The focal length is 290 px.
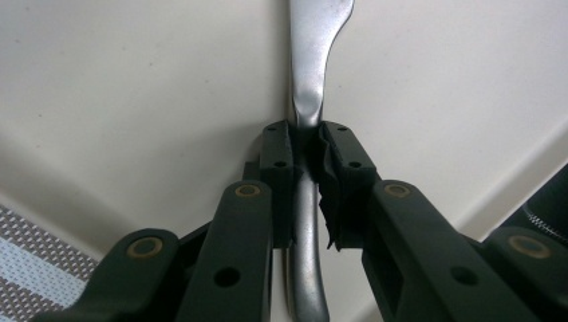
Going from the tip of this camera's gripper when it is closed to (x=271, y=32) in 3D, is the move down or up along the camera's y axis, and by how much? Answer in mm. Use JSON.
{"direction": "up", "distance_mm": 36}

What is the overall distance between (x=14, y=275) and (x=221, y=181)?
0.071m

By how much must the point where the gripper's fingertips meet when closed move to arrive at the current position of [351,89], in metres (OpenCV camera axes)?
(0.021, -0.023, 0.002)

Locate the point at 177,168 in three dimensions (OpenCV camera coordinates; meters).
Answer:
(-0.035, 0.002, 0.096)

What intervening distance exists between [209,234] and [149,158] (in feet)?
0.147

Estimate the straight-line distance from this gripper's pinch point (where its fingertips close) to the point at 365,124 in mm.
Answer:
31

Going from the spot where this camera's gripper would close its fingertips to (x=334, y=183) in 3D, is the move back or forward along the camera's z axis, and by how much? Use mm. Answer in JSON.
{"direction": "back", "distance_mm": 28}

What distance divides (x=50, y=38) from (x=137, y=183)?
45 mm

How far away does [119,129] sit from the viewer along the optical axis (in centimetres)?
8.6

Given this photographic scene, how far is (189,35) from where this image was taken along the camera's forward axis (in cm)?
8.5

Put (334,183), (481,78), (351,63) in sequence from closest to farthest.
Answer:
1. (334,183)
2. (351,63)
3. (481,78)

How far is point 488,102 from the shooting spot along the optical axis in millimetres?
140

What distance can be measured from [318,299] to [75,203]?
0.092m

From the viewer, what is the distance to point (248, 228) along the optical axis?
6.1 centimetres

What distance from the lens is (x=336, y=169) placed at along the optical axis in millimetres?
81

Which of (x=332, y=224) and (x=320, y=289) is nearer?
(x=332, y=224)

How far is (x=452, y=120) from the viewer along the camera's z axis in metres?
0.134

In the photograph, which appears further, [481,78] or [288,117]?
[481,78]

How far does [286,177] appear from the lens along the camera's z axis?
0.077 meters

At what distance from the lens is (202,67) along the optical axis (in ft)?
0.292

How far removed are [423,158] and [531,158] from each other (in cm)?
8.2

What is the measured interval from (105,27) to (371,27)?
0.279 feet

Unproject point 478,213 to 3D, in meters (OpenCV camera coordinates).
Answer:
(0.109, 0.029, 0.161)

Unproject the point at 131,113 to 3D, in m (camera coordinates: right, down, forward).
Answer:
(-0.045, -0.014, 0.086)

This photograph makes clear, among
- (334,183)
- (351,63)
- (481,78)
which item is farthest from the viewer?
(481,78)

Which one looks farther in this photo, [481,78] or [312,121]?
[481,78]

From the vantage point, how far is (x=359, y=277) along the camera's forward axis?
146mm
